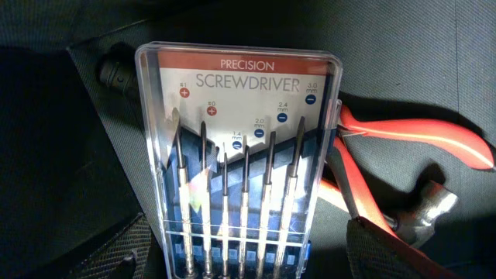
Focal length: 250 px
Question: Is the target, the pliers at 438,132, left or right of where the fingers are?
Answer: The answer is right.

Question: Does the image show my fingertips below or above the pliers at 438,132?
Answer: The fingertips appear below the pliers at 438,132 in the image.

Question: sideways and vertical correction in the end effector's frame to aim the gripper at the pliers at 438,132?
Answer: Shift 8.7 cm to the right and 2.5 cm up.

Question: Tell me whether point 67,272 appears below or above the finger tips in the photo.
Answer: Point 67,272 appears below the finger tips in the photo.

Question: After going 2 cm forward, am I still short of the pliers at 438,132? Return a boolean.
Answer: true

